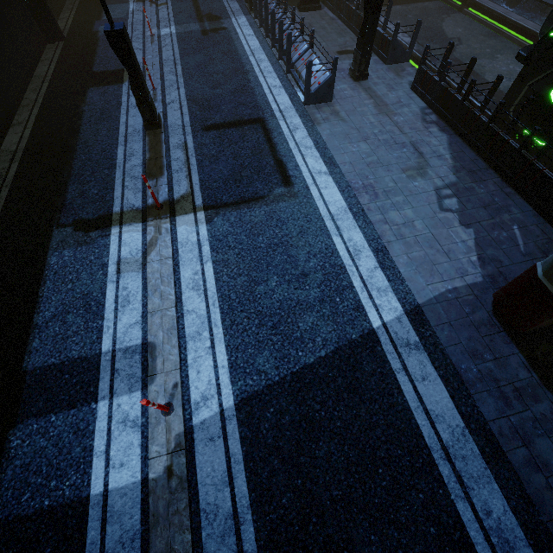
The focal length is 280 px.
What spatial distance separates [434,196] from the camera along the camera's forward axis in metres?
7.08

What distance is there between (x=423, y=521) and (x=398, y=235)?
5.13m

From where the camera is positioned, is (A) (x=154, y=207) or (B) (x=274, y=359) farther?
(A) (x=154, y=207)

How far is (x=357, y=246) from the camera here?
6281 millimetres

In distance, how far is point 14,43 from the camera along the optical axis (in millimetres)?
10539

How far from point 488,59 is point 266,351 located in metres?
18.0

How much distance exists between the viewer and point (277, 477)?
13.4 ft

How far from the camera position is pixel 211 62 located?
37.1ft

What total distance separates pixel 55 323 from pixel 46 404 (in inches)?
60.0

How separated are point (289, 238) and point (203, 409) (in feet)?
12.8

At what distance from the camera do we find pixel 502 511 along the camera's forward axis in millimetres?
3848

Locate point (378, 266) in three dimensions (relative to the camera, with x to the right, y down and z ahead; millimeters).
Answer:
(2219, -215, 5992)

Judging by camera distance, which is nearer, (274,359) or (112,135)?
(274,359)

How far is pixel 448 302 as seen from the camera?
552 cm

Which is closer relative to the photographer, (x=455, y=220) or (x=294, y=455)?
(x=294, y=455)

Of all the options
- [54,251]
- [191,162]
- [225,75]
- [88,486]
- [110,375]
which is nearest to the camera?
[88,486]

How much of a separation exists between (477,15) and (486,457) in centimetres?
2278

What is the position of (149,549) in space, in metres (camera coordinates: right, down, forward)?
(-1.71, 3.67, 3.71)

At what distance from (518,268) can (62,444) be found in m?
9.13

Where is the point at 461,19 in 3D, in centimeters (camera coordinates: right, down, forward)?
(1083, -1502, 1616)

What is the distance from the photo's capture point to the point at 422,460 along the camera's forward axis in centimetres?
417

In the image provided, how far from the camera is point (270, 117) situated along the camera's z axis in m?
9.12

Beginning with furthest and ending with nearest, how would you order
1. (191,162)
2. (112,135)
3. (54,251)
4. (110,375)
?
(112,135) > (191,162) > (54,251) > (110,375)
